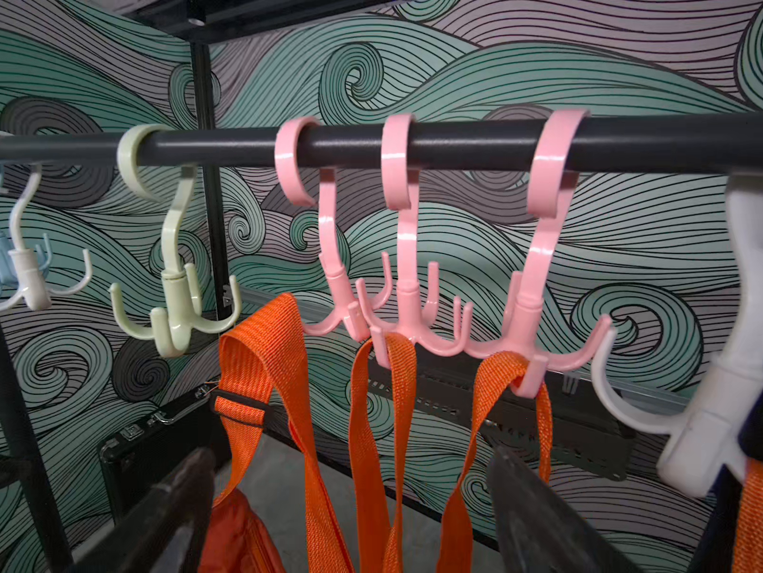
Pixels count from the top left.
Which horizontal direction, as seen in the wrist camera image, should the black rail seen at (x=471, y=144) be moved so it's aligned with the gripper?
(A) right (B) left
B
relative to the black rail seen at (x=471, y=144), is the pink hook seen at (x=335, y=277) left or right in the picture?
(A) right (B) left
B
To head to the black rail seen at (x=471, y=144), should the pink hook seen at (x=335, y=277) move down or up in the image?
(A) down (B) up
B
